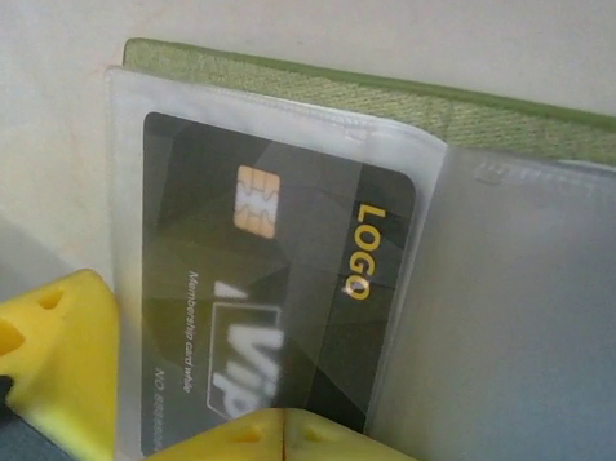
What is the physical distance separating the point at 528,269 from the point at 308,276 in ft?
0.123

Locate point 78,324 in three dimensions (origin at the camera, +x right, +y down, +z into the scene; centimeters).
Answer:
(-4.5, 1.8, 9.6)

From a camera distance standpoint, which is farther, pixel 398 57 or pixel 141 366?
pixel 141 366

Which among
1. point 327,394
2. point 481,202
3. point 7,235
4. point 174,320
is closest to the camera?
point 481,202

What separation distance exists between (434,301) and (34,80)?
0.121 metres

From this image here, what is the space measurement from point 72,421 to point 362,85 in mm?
76

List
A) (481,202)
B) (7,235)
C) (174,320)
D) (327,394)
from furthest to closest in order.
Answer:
(7,235) > (174,320) > (327,394) > (481,202)

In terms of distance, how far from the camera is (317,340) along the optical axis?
0.311 ft

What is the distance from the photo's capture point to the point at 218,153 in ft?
0.328

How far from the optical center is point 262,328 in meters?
0.102

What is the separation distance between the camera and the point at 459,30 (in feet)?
0.234

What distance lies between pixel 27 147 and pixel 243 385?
0.097 m

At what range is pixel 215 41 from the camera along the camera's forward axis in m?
0.097

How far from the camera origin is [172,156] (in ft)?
0.355

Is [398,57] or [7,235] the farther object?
[7,235]

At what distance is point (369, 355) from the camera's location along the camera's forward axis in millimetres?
89

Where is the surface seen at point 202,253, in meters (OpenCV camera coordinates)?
(-0.023, 0.005, 0.108)

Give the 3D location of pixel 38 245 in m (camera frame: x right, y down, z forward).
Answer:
(-0.084, 0.005, 0.153)

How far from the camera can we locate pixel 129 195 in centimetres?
12.0

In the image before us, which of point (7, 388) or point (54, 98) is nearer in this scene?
point (7, 388)

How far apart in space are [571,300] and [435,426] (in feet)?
0.103

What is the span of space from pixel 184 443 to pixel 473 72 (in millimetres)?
68

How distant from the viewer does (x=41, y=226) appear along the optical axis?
0.149 m
